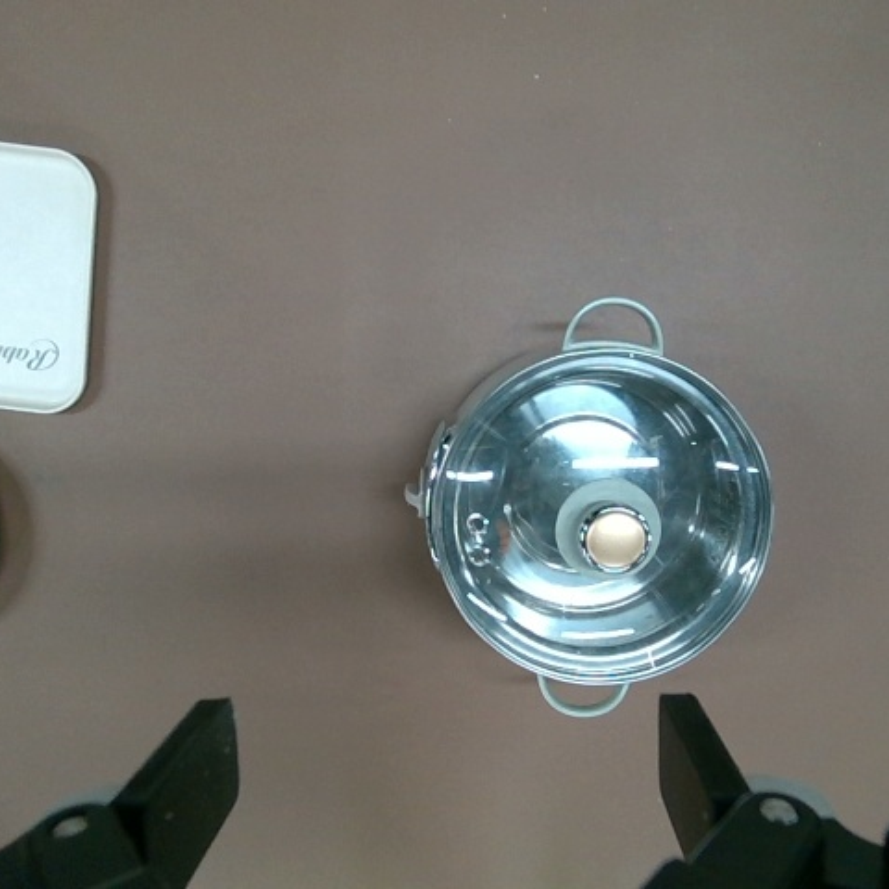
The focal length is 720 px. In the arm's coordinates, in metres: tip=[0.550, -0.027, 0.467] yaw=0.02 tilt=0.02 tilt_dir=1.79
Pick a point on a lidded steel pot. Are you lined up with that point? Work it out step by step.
Lidded steel pot: pixel (599, 530)
Going straight down, the gripper lands at: (478, 475)
Offset right in the image ≈ 0.079 m
Offset up in the image ≈ -0.022 m
Image right, in the arm's axes = (cos(yaw), sin(yaw)) = (cos(0.02), sin(0.02)) = (1.000, 0.020)
Image up, in the arm's axes = (-sin(yaw), cos(yaw)) = (-0.020, 1.000)
Move = offset right × image right + offset up × image up = 0.079 × (1.000, 0.020) + (-0.022) × (-0.020, 1.000) = (0.079, -0.020) m
New position = tip + move = (0.550, -0.027) + (0.079, -0.020) = (0.629, -0.047) m
Length of the move = √(0.079² + (-0.020)²) = 0.081 m
Lined up (within 0.02 m)? 0.081 ≥ 0.02, so no
